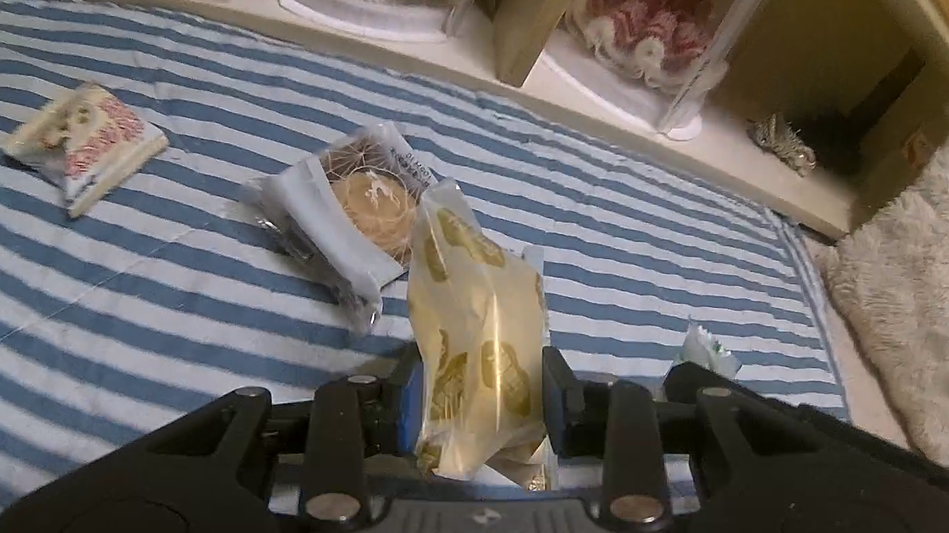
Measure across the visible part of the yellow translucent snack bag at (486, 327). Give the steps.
True size: about 3.7 cm
Edges: (413, 332), (547, 323)
Size in pixels = sqrt((547 - 413)^2 + (332 - 323)^2) = 134 px
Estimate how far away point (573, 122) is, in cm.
38.7
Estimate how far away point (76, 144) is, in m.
0.17
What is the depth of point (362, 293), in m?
0.21
